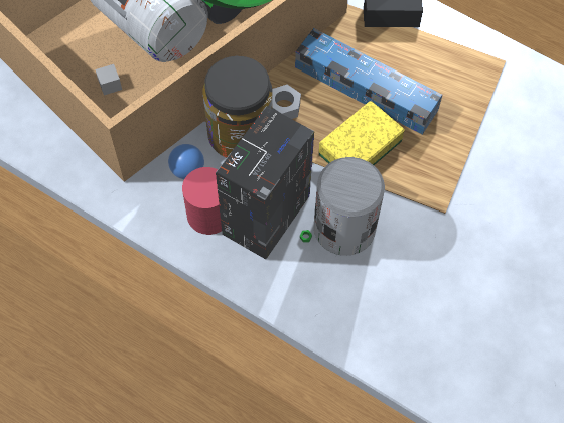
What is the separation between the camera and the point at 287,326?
1083mm

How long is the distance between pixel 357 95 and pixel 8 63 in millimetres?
440

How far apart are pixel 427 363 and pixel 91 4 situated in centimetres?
64.3

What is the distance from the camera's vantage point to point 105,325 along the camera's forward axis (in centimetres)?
188.5

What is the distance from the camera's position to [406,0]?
124.9 cm

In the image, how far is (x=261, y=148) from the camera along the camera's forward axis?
1.013 metres

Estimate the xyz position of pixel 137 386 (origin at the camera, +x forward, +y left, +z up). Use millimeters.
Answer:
(1831, 272, -330)

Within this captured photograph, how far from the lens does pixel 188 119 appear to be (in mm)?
1170

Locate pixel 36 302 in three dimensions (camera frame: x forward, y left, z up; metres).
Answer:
(1.906, 0.478, -0.178)

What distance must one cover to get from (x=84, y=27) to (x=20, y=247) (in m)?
0.809

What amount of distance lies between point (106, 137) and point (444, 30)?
1.582 ft

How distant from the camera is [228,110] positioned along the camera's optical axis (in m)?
1.079

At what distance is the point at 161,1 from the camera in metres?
1.096

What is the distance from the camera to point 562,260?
112.2 cm
